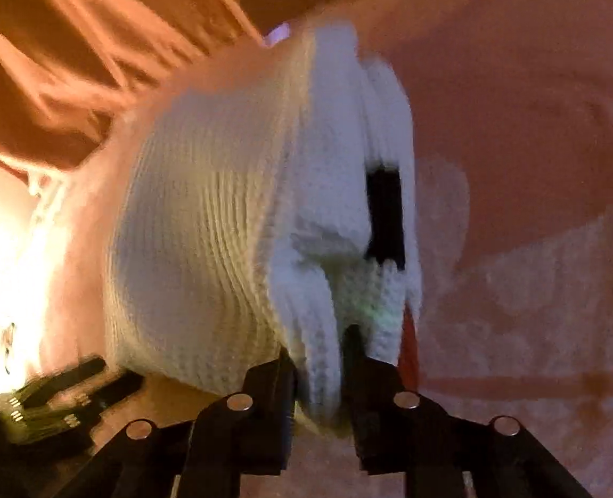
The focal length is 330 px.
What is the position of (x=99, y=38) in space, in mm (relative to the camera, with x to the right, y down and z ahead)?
(-412, -421, 461)

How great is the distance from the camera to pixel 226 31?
1.645ft

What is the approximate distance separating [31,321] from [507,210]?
805mm

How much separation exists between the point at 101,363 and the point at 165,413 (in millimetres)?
73

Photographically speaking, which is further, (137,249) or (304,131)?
(137,249)

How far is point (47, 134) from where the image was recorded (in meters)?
0.599

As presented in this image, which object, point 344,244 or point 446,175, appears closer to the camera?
point 344,244

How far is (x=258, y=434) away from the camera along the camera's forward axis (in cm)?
6.9

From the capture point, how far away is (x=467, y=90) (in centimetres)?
22.2

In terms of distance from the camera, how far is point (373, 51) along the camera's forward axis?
0.298 meters

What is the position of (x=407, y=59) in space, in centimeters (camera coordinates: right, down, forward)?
(9.5, -18.1, 26.8)

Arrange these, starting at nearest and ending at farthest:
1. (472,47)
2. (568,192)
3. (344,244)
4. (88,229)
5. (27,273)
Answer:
(344,244), (568,192), (472,47), (88,229), (27,273)

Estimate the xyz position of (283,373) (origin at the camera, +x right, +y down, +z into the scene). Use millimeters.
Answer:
(-7, 37, 93)

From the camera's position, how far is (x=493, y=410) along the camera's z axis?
4.92 inches

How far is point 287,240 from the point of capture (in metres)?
0.115

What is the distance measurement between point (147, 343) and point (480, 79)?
310 millimetres

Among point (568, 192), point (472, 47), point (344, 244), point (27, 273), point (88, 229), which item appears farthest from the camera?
point (27, 273)

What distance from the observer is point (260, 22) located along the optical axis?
431 mm

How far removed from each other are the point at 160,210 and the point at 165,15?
0.490 metres

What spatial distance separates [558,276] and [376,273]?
107 millimetres

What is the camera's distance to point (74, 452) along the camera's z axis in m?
0.157

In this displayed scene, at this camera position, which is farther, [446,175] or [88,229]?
[88,229]

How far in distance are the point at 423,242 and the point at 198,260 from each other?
129 mm
